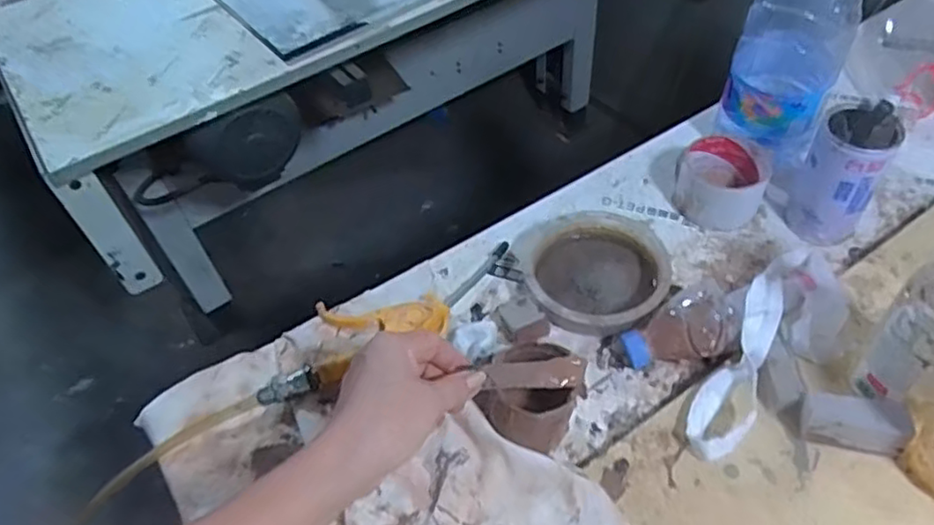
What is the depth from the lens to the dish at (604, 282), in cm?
60.7
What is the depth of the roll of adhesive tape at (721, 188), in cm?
67.2
